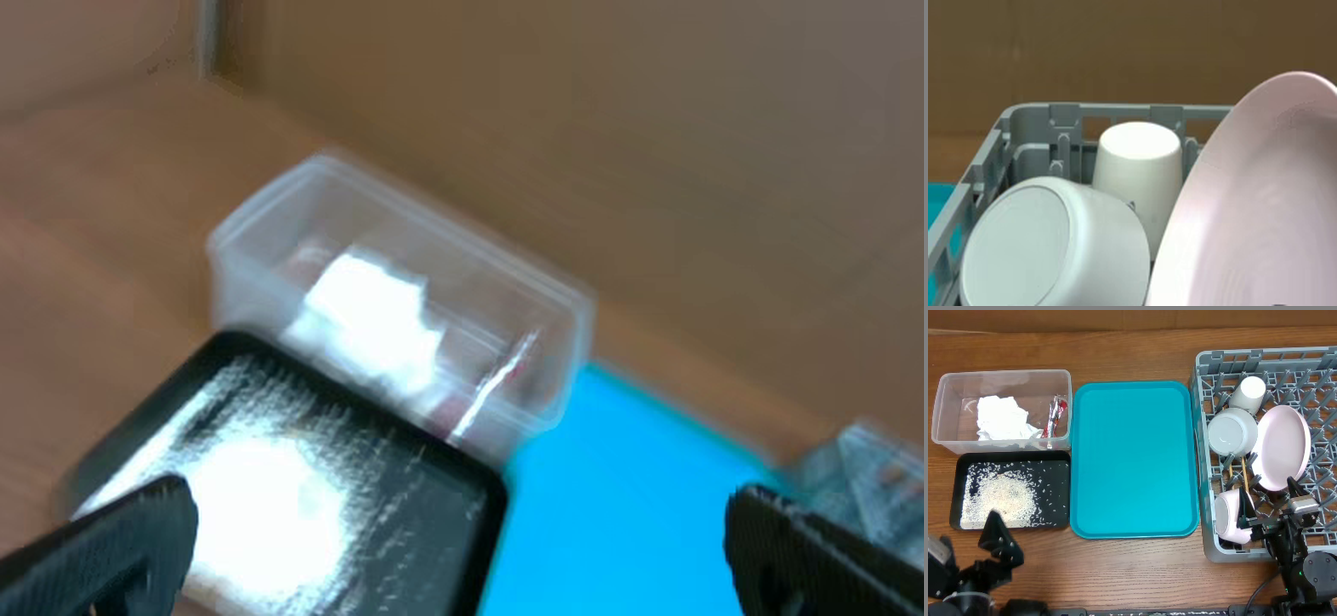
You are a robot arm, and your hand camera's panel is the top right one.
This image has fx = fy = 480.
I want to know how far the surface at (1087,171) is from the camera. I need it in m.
Its depth is about 0.475 meters.
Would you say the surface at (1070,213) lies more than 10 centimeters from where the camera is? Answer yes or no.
Yes.
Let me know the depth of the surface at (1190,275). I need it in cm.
I'd say 28.5 centimeters.
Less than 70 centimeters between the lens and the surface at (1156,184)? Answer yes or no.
Yes.
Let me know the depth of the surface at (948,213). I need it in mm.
Close to 271 millimeters.
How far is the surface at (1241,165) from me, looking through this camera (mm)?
About 266 millimeters.
